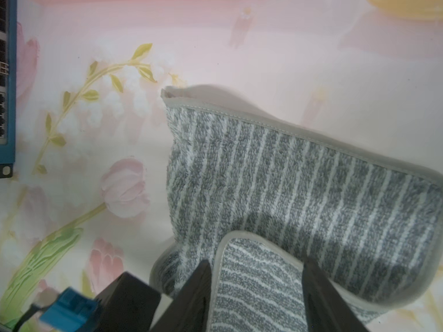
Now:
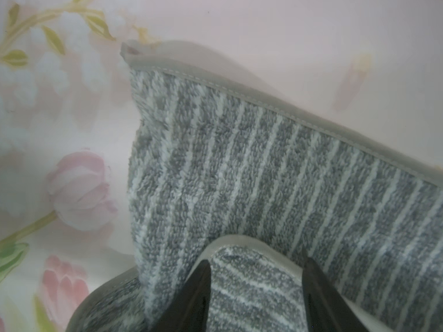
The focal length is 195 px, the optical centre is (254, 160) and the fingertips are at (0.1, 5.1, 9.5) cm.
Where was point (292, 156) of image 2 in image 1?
[277, 155]
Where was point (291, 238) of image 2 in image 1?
[283, 218]
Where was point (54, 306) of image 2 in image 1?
[96, 280]
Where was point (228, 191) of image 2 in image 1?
[233, 185]
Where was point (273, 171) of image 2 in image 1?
[265, 168]
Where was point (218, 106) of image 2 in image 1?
[223, 126]
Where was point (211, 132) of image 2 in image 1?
[220, 144]
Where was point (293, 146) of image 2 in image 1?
[278, 148]
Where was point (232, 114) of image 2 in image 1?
[233, 130]
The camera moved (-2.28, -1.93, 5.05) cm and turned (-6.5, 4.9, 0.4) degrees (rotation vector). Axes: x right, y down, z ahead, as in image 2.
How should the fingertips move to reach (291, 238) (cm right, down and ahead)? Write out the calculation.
In image 1: (283, 218)
Lens distortion: small
Without the rotation = (283, 218) rotated by (6.5, -4.9, -0.4) degrees = (266, 194)
Shift in y = 194 - 238 = -44 px
Pixels from centre = 194 - 160 = 34 px
Depth = (focal length * move down - pixels from centre * move ahead) / shift = (195 * (-1.93) - 34 * 5.05) / (-44) = (-376.35 - 171.7) / (-44) = -548.05 / (-44) = 12.5 cm
Right of the camera ≈ 2.4 cm
Down from the camera ≈ 4.7 cm
Offset = (right, down, depth) - fingertips = (2.4, 4.7, 12.5) - (0.1, 5.1, 9.5) = (2.3, -0.4, 3.0) cm
Is that point where the fingertips would close? no
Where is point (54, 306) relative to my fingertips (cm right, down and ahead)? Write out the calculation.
In image 1: (96, 280)
Lens distortion: small
Without the rotation = (96, 280) rotated by (6.5, -4.9, -0.4) degrees = (79, 260)
Shift in y = 260 - 306 = -46 px
Pixels from centre = 260 - 160 = 100 px
Depth = (focal length * move down - pixels from centre * move ahead) / shift = (195 * (-1.93) - 100 * 5.05) / (-46) = (-376.35 - 505) / (-46) = -881.35 / (-46) = 19.2 cm
Right of the camera ≈ -19.8 cm
Down from the camera ≈ 13.5 cm
Offset = (right, down, depth) - fingertips = (-19.8, 13.5, 19.2) - (0.1, 5.1, 9.5) = (-19.9, 8.4, 9.7) cm
Is that point where the fingertips would close? no
